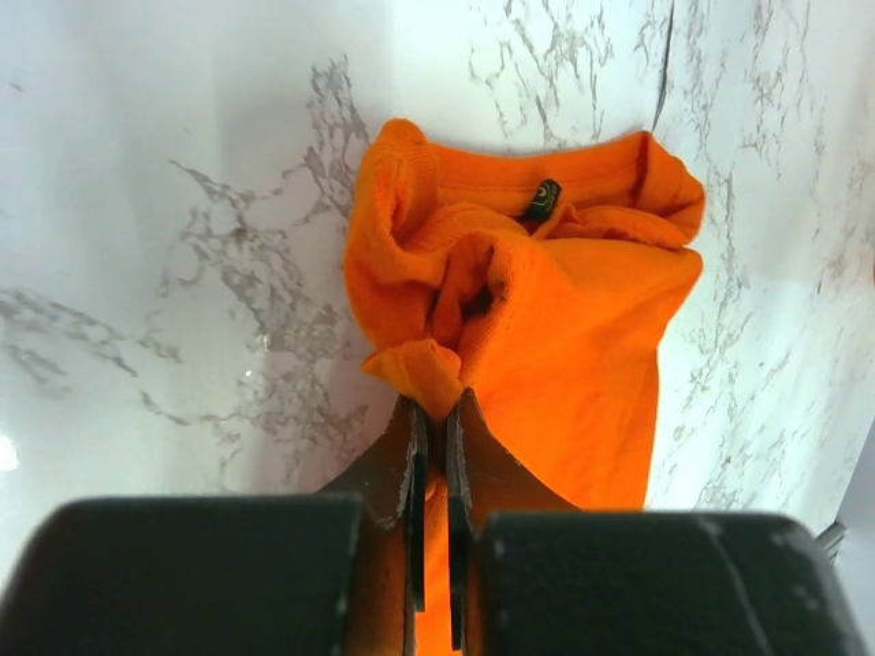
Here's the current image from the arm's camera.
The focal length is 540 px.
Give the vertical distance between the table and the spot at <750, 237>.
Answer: 0.0 cm
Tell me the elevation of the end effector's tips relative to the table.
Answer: 5.0 cm
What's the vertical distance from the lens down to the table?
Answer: 15.9 cm
